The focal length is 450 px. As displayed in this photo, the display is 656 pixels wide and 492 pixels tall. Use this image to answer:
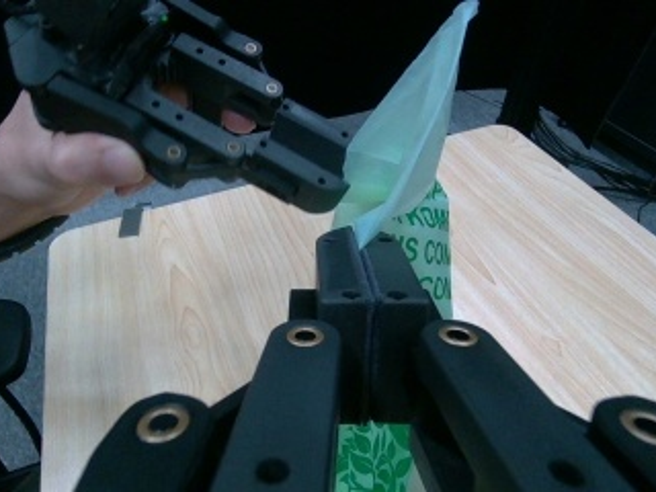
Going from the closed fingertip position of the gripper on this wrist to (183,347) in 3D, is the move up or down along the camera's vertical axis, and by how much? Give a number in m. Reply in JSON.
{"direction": "down", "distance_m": 0.079}

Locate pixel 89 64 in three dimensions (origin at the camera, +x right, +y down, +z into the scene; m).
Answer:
(-0.086, -0.065, 0.155)

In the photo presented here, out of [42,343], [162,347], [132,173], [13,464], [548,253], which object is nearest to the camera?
[132,173]

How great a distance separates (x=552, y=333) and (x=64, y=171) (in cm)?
38.8

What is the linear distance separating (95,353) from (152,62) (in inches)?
11.32

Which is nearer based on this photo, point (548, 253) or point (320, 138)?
point (320, 138)

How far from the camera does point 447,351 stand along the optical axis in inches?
2.76

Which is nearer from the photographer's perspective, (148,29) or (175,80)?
(148,29)

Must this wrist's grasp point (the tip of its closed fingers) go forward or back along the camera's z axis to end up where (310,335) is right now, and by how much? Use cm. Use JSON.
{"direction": "back", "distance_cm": 3.8}

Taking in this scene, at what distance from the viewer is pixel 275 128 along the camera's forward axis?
190 millimetres

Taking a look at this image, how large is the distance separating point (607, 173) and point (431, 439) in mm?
1699

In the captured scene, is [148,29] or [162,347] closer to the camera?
[148,29]

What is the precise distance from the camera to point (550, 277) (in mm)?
438

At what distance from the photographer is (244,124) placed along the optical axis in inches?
8.35

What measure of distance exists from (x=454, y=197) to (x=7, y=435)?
1.043m

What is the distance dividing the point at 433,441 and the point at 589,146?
180.0 centimetres

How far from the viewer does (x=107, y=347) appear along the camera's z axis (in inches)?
14.83

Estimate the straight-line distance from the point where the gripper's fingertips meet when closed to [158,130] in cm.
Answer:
10.0

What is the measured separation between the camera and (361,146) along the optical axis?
160mm

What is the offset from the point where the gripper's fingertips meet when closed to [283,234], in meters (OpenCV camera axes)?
(-0.051, -0.021, 0.362)

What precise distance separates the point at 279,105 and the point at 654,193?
1657 millimetres

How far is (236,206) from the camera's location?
0.507 meters

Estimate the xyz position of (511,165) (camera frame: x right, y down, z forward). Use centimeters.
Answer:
(22.8, -10.1, 56.4)

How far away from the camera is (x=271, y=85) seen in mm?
196

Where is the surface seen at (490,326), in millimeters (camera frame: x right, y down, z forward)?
(143, 71, 397)

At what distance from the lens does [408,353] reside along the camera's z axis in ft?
0.265

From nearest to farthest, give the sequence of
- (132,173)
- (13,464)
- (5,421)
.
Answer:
(132,173), (13,464), (5,421)
